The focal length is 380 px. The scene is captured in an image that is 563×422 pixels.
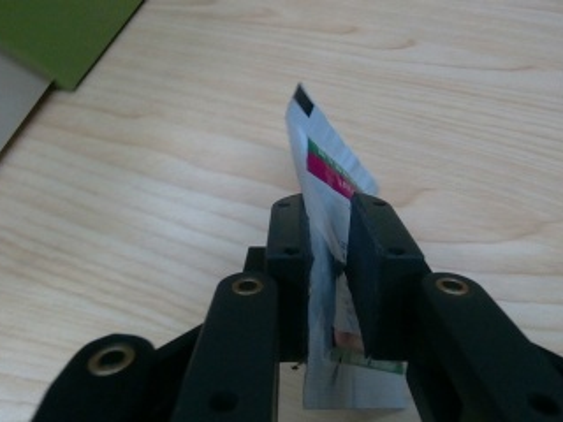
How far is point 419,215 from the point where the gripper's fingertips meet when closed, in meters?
0.065

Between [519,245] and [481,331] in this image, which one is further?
[519,245]

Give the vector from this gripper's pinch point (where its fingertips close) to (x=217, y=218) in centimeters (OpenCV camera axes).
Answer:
(-3.7, -0.5, 4.3)

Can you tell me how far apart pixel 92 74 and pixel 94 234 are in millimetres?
90

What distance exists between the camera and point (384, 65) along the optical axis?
20.1 centimetres

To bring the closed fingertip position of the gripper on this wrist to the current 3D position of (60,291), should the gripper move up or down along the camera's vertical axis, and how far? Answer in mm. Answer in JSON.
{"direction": "down", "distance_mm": 21}

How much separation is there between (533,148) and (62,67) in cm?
22.0

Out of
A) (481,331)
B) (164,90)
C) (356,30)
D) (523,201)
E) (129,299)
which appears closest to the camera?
(481,331)

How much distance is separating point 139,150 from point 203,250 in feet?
0.189

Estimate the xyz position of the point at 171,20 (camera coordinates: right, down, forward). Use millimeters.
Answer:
(-61, -107, 213)

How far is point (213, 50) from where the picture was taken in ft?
0.666

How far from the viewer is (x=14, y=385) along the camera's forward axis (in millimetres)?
124

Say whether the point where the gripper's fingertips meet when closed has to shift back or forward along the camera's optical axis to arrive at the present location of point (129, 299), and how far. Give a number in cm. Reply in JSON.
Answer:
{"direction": "forward", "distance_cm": 2.6}

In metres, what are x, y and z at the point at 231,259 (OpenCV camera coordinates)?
(-0.019, 0.018, 0.147)

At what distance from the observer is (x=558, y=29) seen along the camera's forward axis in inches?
8.66

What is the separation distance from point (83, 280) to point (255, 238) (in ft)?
0.214

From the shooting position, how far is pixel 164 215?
0.155 m

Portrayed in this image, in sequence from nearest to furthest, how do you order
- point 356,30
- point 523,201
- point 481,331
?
point 481,331 → point 523,201 → point 356,30

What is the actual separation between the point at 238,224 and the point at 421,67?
0.431ft

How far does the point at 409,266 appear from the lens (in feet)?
0.247

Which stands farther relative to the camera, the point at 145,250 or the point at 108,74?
the point at 108,74

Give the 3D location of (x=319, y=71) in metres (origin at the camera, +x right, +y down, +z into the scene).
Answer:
(0.020, -0.072, 0.197)

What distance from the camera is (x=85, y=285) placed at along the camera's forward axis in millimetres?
140

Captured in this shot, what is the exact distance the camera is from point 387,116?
0.601ft

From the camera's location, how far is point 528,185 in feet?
0.545

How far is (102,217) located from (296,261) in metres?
0.108

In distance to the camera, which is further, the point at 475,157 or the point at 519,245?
the point at 475,157
